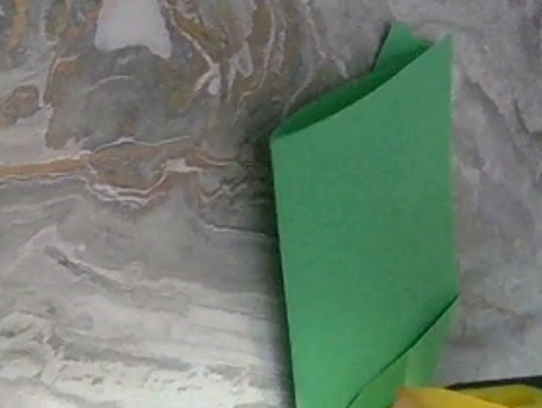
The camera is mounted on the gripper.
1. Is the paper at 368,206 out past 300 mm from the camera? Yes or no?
no
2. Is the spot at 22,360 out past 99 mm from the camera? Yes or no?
yes
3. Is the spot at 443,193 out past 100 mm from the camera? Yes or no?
yes
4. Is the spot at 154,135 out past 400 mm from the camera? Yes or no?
no
